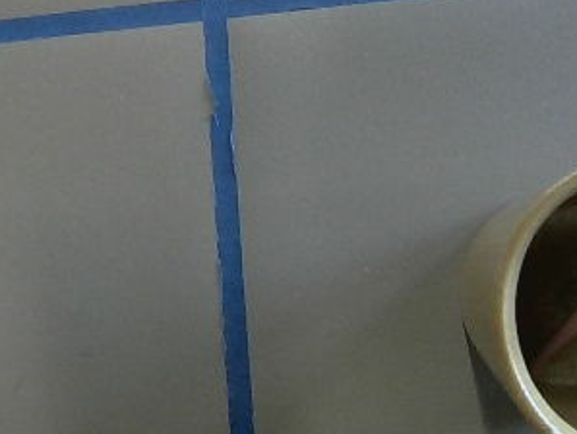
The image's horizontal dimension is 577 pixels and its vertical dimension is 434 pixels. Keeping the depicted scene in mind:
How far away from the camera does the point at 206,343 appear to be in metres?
0.369

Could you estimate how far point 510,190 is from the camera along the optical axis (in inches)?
14.07

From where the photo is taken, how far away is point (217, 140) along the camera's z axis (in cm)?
37.1

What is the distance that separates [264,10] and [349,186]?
8.2 centimetres

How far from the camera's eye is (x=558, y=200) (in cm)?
23.0

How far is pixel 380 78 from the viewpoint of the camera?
0.364 m

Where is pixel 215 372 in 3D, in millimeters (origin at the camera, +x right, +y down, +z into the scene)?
(-30, 63, 368)

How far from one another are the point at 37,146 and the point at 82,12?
60 millimetres

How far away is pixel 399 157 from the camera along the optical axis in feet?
1.189

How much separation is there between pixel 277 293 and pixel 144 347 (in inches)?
2.35

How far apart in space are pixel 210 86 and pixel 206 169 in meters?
0.035

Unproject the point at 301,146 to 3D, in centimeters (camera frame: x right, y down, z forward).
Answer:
(0.5, -2.9, 36.7)

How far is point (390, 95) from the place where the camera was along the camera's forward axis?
36.4 centimetres

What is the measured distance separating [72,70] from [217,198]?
3.29 inches

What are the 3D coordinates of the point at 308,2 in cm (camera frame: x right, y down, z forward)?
(0.8, -8.9, 36.9)

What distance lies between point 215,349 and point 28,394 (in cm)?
8.1

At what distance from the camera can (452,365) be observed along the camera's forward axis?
35.7 cm

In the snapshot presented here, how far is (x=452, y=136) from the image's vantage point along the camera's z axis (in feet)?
1.182
